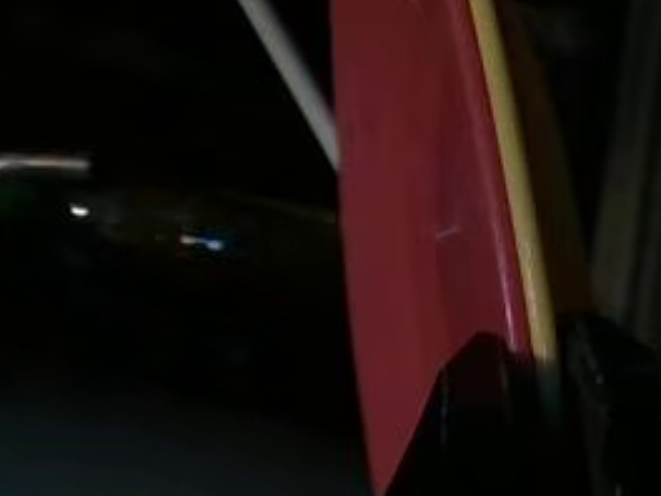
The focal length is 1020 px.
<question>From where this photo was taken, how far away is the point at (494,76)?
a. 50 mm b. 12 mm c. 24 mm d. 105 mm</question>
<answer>d</answer>
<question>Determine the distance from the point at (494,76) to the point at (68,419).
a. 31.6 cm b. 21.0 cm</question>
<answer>a</answer>
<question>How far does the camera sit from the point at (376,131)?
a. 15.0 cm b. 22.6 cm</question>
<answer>b</answer>
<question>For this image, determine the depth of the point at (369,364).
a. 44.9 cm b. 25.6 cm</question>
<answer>b</answer>
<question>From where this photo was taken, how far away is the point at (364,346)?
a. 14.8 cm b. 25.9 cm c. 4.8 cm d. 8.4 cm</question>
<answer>b</answer>
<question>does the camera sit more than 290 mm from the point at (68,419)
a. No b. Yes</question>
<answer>b</answer>
